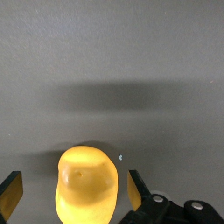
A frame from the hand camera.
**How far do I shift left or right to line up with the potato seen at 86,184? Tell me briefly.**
0.010 m to the right, more or less.

